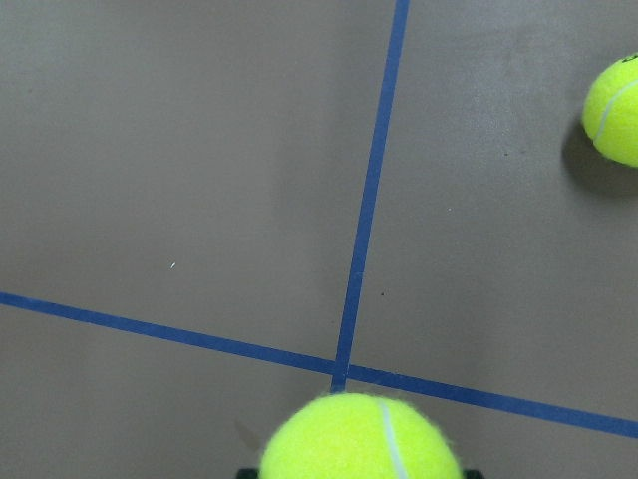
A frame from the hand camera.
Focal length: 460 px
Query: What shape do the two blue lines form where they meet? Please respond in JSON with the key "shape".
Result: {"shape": "cross"}
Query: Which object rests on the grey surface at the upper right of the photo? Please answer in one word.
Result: Ball
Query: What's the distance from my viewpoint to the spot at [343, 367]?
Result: about 32.8 centimetres
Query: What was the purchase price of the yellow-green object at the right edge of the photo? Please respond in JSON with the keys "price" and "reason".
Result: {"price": null, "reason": "The price cannot be determined from the photo."}
